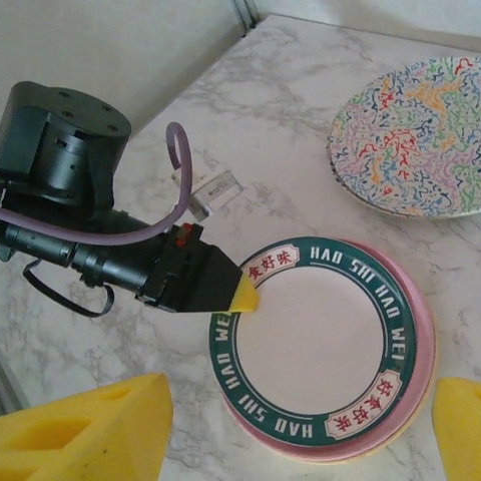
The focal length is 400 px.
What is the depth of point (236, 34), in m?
0.821
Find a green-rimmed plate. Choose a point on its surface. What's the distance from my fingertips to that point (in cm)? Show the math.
Where the fingertips would meet: pixel (301, 396), depth ≈ 9.3 cm
Green-rimmed plate: pixel (314, 366), depth ≈ 34.7 cm
Forward = object depth - fingertip depth = 34.7 - 9.3 = 25.4 cm
Right of the fingertips ≈ 1.2 cm
Down from the fingertips ≈ 7.2 cm
Straight-line distance = √(forward² + right² + down²) = √(25.4² + 1.2² + 7.2²) = 26.4 cm
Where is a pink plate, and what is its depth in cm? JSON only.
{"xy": [405, 411], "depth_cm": 31.0}
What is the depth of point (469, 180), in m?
0.414
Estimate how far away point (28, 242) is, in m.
0.272
